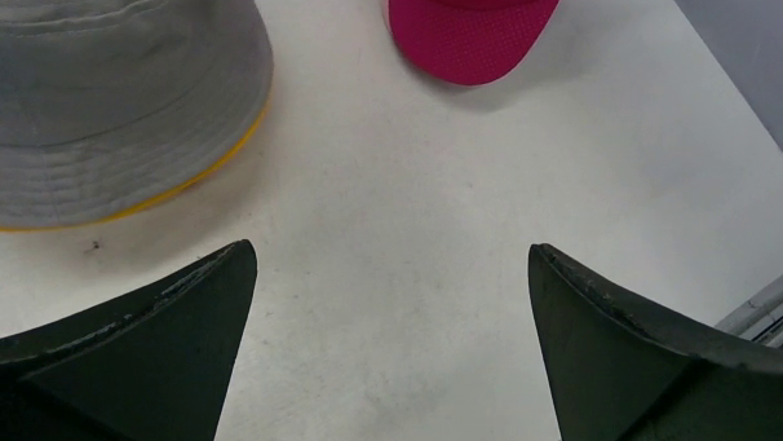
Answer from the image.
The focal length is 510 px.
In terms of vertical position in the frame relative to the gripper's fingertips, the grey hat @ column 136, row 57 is further up.
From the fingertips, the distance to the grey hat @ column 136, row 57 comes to 17cm.
